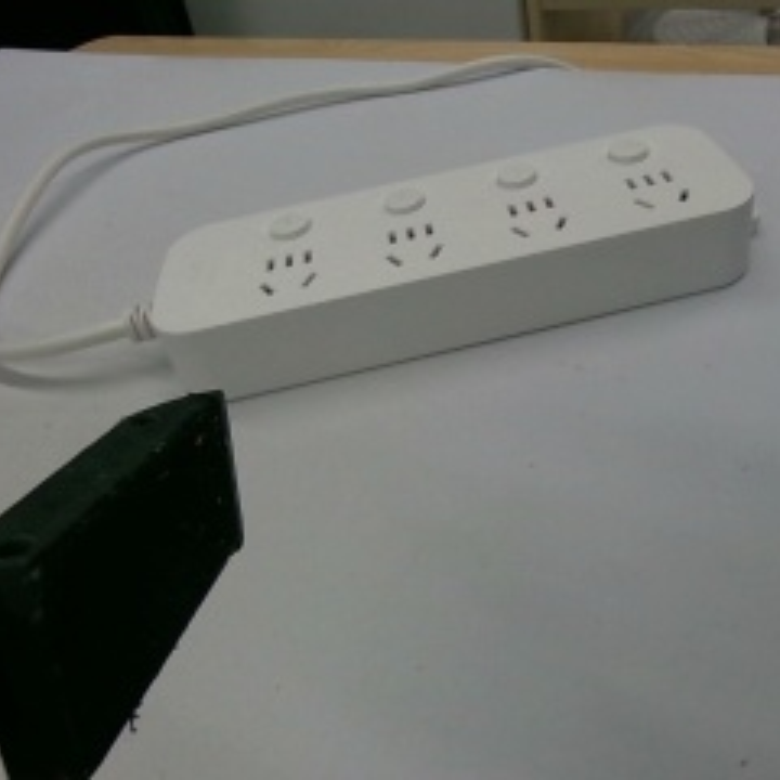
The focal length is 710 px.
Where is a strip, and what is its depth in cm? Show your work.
Location: (456, 251)
Edges: (146, 329), (752, 190)
Size in pixels = sqrt((752 - 146)^2 + (329 - 190)^2) = 622 px
Actual size: about 20.0 cm
Depth = focal length * actual size / size in pixels = 710 * 20.0 / 622 = 22.8 cm
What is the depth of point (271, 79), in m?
0.478
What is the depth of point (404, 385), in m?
0.232
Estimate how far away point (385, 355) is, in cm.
23.6
